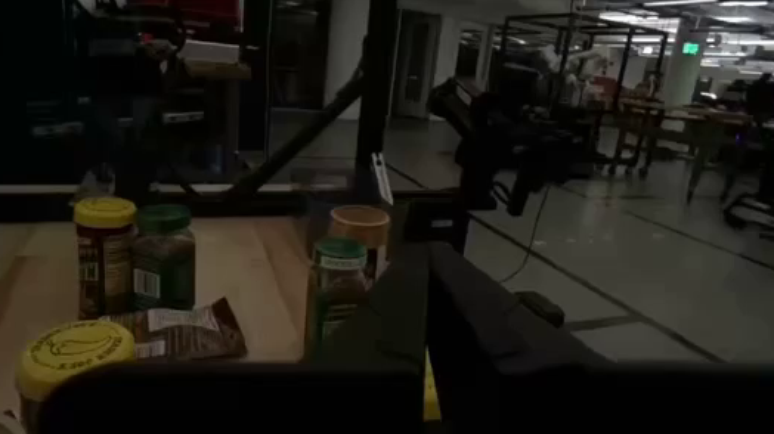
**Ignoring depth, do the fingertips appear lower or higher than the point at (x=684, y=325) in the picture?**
higher

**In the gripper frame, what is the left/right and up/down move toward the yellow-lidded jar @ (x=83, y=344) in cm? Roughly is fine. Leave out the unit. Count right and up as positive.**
[-17, -11]

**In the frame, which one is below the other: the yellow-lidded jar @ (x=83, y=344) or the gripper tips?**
the yellow-lidded jar @ (x=83, y=344)

